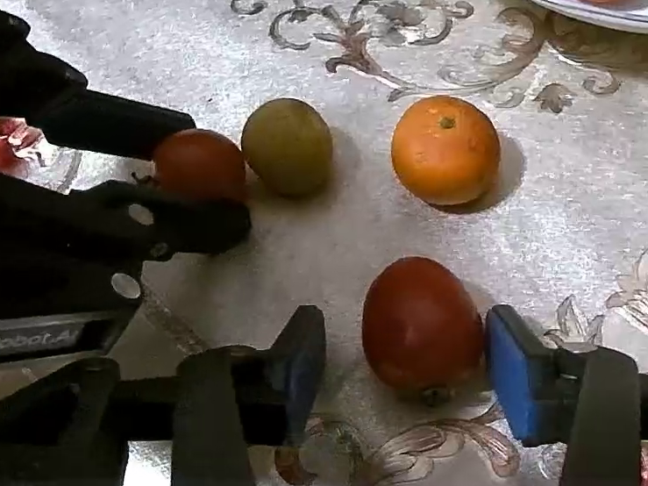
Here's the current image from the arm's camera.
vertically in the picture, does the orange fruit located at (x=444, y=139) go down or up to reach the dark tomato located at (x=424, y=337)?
down
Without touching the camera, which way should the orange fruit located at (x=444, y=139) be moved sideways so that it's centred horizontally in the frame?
left
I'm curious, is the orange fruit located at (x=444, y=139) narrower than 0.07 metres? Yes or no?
yes
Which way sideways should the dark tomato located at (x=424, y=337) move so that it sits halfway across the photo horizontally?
left
